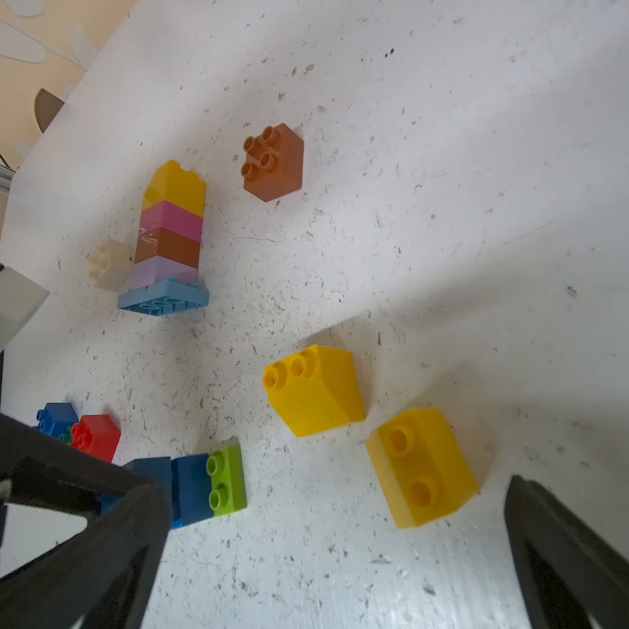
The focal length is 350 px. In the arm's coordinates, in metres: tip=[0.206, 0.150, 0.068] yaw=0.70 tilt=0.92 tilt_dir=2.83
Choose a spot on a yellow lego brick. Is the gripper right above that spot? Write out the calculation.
Yellow lego brick: pixel (424, 475)
Where the gripper would land: (392, 487)
Error right in the image ≈ 0.012 m
Error up in the image ≈ 0.005 m
Image right, in the arm's axes = (cos(yaw), sin(yaw)) = (cos(0.70), sin(0.70)) = (0.765, 0.644)
Image up, in the arm's axes = (-sin(yaw), cos(yaw)) = (-0.644, 0.765)
Move = error right × image right + error up × image up = 0.012 × (0.765, 0.644) + 0.005 × (-0.644, 0.765) = (0.006, 0.012) m
New position = tip + move = (0.206, 0.150) + (0.006, 0.012) = (0.212, 0.162) m
Distance to move = √(0.006² + 0.012²) = 0.013 m
Lined up (within 0.02 m)? 0.013 < 0.02, so yes
